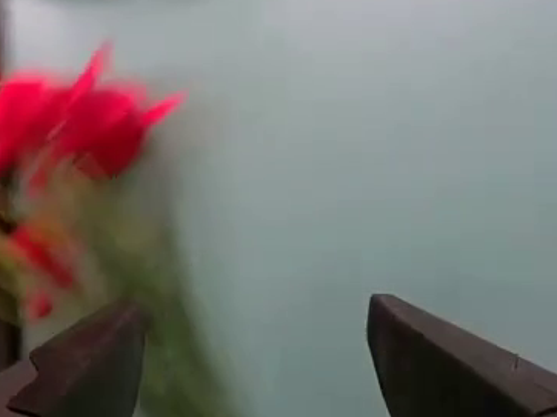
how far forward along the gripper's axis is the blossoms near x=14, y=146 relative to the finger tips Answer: Roughly 9.2 cm ahead of the tips.
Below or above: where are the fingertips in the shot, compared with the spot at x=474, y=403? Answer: In the shot, the fingertips are above the spot at x=474, y=403.
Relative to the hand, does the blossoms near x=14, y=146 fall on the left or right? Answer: Looks like left.
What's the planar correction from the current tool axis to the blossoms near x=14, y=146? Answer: Go 8.8 cm to the left and 2.2 cm up.
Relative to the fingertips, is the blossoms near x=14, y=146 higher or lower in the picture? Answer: The blossoms near x=14, y=146 is higher in the picture.
